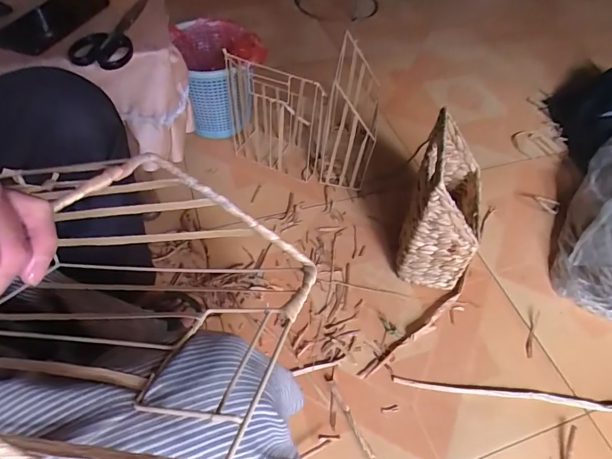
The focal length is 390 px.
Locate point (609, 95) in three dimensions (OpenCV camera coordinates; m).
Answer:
(0.890, -0.392, 1.156)

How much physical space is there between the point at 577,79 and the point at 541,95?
0.340 ft

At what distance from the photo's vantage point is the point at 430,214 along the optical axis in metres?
0.670

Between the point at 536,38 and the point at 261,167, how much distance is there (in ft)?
3.895

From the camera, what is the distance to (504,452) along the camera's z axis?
26.27 inches

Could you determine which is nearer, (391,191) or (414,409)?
(414,409)

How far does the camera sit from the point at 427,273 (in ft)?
2.639

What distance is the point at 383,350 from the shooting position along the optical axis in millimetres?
758

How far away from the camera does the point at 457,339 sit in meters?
0.779

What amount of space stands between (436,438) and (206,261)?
1.858 ft

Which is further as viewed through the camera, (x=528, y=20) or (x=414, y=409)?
(x=528, y=20)

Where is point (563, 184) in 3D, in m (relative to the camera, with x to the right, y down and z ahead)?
(0.692, -0.121, 1.057)

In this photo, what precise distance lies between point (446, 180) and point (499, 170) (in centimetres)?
29.3

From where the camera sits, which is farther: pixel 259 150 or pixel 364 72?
pixel 259 150

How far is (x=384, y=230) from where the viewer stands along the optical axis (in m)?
0.925

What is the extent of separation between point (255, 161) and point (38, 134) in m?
0.586

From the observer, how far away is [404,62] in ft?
4.104

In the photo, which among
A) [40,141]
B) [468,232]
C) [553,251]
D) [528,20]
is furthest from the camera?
[528,20]

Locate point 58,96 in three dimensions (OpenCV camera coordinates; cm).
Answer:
(-26.0, -14.0, 41.5)

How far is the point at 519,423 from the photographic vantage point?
694 millimetres

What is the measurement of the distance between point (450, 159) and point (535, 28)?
1.012 metres

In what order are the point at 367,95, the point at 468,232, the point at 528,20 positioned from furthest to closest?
the point at 528,20 > the point at 367,95 > the point at 468,232

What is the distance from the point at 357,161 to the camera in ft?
3.041
